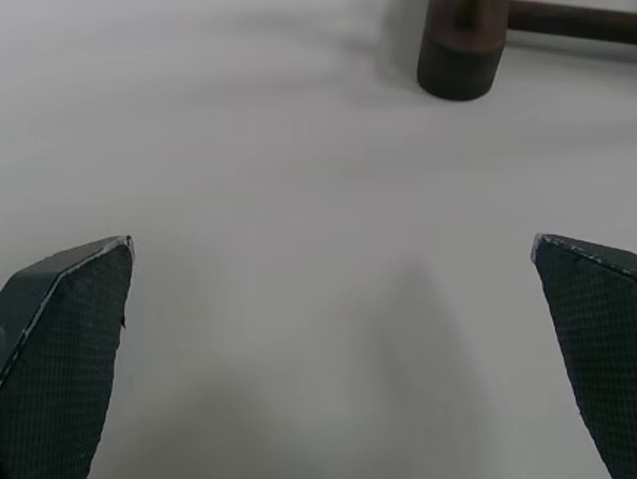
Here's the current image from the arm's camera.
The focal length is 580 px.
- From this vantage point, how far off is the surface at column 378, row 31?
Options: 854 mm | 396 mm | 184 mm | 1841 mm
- 184 mm
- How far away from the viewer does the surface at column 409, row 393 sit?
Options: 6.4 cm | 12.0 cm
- 12.0 cm
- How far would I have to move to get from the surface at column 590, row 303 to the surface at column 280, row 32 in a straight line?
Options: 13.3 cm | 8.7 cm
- 13.3 cm
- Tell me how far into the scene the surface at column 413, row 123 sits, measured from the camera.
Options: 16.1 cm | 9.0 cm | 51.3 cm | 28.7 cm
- 16.1 cm
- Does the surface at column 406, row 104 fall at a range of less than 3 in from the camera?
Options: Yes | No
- No
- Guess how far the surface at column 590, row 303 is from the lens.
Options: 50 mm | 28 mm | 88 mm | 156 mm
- 88 mm
